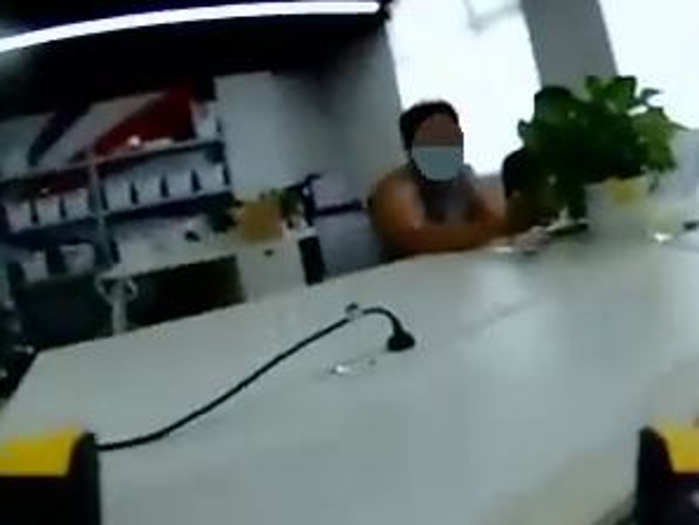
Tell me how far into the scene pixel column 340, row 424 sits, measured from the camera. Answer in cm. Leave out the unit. 44.2
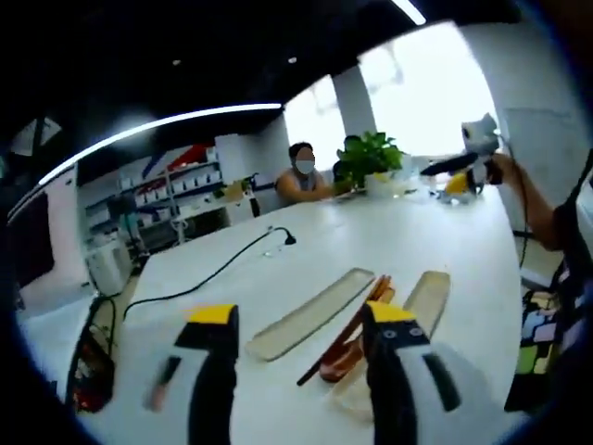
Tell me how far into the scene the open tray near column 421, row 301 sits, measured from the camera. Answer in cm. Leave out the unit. 23.2
